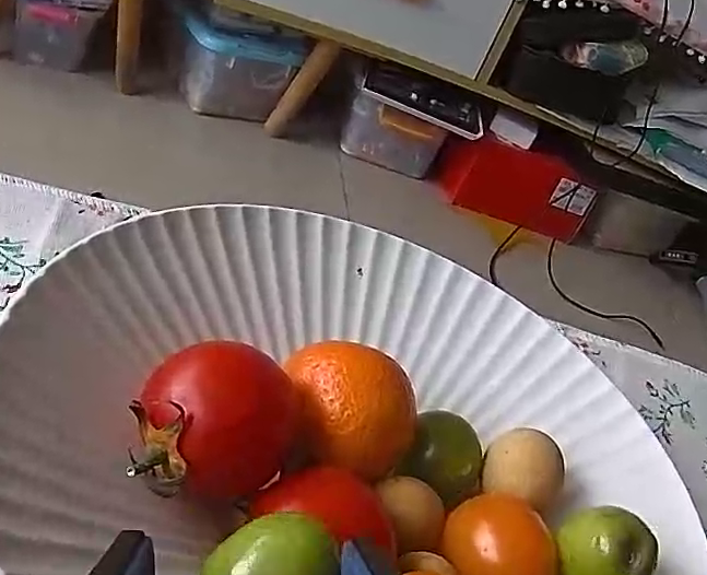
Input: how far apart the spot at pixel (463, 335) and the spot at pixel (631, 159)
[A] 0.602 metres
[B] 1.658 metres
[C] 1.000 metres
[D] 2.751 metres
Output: C
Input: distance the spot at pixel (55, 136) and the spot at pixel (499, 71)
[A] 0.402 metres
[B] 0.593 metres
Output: B
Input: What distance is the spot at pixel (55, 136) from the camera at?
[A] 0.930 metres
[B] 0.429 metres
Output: A
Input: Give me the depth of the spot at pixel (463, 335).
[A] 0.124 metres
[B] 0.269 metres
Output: B
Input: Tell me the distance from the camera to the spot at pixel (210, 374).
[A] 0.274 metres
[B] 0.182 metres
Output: B
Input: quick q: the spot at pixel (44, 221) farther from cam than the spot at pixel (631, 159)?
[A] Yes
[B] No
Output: B
